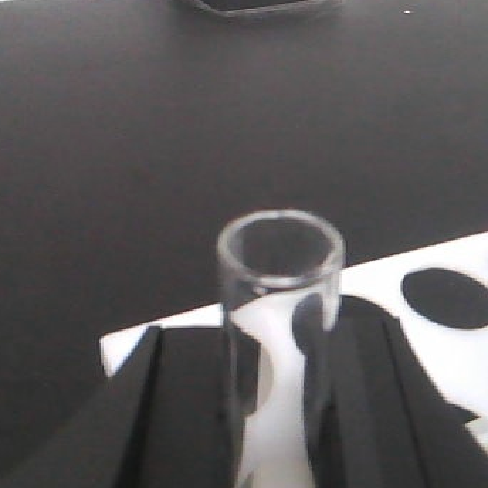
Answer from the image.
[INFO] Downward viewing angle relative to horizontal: 36°
